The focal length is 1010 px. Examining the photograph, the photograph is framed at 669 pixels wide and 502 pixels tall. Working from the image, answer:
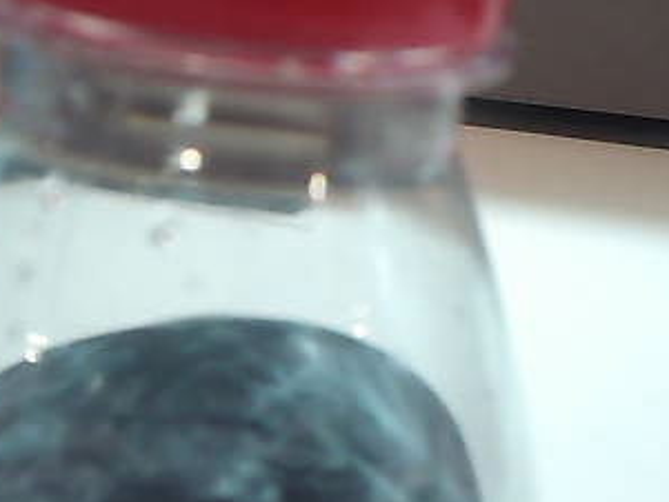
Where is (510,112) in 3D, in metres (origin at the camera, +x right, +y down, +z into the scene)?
(0.108, -0.086, 0.625)

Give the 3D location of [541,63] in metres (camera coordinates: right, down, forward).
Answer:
(0.117, -0.107, 0.576)

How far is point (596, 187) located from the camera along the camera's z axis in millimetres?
551

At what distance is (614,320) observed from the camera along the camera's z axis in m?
0.433

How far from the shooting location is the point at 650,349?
416 mm

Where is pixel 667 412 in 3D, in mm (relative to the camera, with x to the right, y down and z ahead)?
(119, 57, 381)

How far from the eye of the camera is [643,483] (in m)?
0.346

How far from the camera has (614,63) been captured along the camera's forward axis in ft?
1.857

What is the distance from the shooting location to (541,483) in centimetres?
34.4

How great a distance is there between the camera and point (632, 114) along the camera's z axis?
0.581 metres

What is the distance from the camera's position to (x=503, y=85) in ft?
1.932

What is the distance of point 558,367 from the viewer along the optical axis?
40.2 centimetres
